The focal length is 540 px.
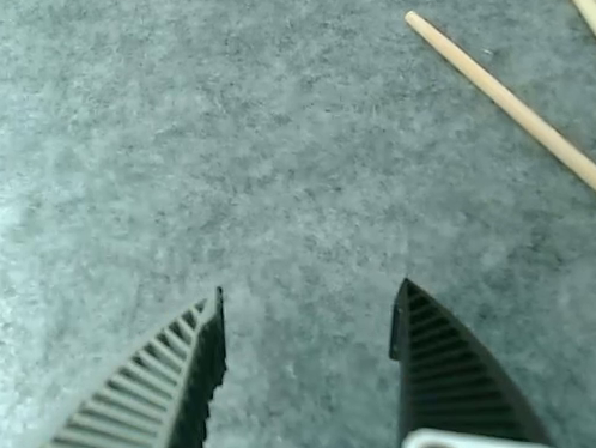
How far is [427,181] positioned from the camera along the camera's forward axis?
0.543ft

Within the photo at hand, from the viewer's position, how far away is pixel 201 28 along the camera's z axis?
0.649 feet

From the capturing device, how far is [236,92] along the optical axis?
7.30 inches

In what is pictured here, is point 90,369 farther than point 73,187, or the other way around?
point 73,187

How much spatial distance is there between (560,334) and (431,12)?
0.113 meters

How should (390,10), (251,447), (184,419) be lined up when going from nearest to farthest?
(184,419) → (251,447) → (390,10)

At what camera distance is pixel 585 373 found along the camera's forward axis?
141 millimetres

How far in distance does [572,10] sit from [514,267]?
0.306 feet

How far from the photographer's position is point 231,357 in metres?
0.153

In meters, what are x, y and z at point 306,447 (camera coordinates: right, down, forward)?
(0.002, 0.058, 0.142)

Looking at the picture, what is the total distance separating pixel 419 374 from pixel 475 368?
0.010m

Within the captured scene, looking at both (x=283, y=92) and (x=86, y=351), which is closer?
(x=86, y=351)

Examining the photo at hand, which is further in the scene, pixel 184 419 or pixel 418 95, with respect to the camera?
pixel 418 95

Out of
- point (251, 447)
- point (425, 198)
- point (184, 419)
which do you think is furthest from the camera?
point (425, 198)

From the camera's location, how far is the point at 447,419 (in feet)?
0.282

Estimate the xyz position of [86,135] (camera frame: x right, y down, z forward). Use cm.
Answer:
(-7.4, -3.1, 18.6)

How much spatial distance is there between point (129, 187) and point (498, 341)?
12.1 centimetres

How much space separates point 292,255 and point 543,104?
9.1cm

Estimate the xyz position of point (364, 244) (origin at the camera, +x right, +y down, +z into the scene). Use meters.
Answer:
(0.020, 0.006, 0.160)

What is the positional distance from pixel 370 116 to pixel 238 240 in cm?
5.9

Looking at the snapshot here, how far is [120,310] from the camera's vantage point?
16.1cm

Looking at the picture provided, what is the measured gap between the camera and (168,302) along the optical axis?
0.527 ft

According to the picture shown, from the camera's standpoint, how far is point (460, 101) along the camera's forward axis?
0.174 metres
